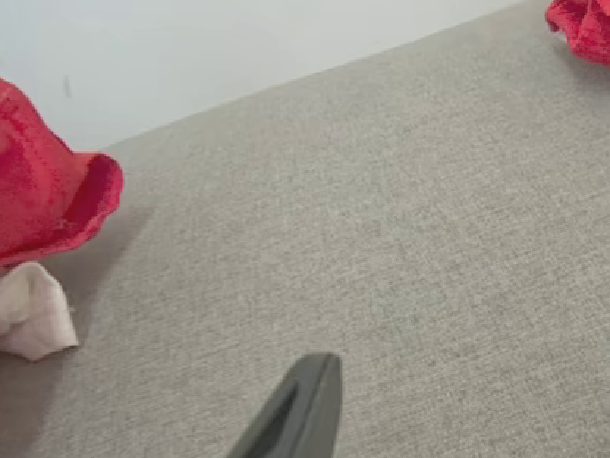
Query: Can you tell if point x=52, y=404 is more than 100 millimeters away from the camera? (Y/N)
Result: Y
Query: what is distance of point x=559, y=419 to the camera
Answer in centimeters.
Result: 16.3
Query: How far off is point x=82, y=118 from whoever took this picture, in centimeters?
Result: 62.6
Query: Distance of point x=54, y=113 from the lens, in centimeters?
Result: 62.5
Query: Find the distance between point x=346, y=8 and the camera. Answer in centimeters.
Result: 59.0
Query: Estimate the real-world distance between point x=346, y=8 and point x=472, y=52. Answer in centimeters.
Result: 23.6
